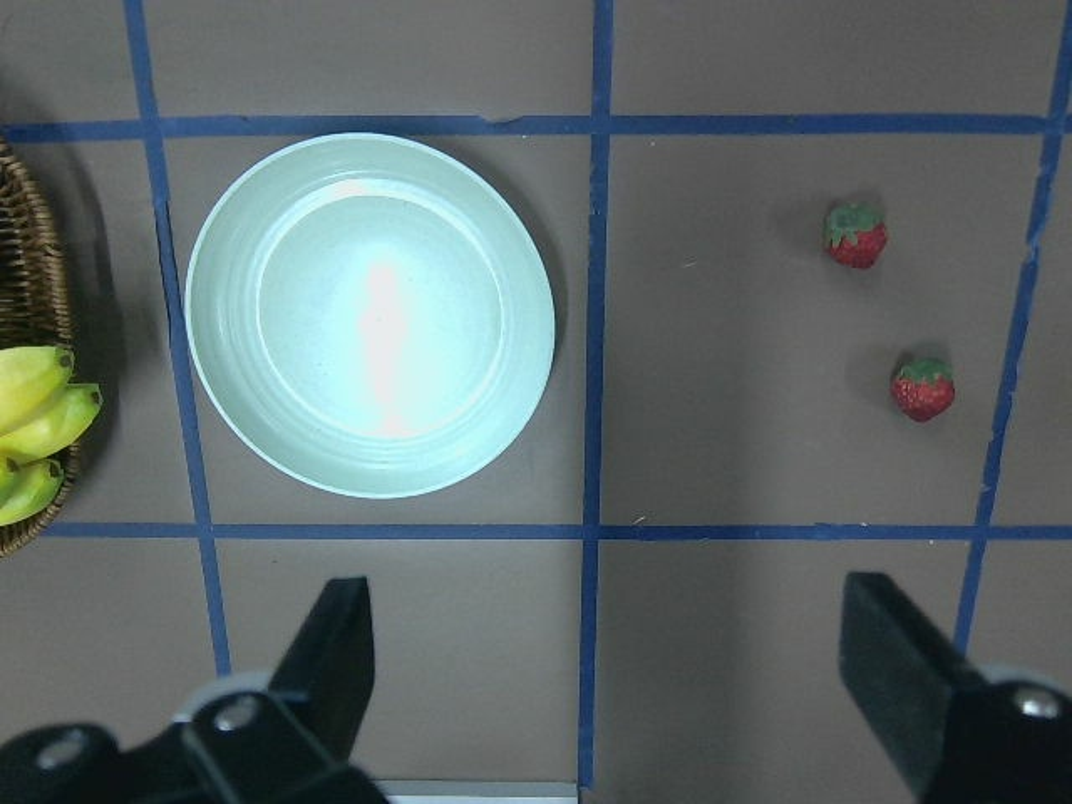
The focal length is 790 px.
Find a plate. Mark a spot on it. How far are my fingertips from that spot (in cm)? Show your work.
Where the fingertips would meet: pixel (606, 590), depth ≈ 15.9 cm
Plate: pixel (371, 310), depth ≈ 43.6 cm
Ahead = object depth − fingertip depth = 43.6 − 15.9 = 27.7 cm
Right of the fingertips ≈ -11.1 cm
Down from the fingertips ≈ -8.8 cm
Straight-line distance = √(ahead² + right² + down²) = √(27.7² + (-11.1)² + (-8.8)²) = 31.1 cm
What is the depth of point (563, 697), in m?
0.522
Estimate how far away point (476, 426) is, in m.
0.449
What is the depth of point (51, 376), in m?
0.367
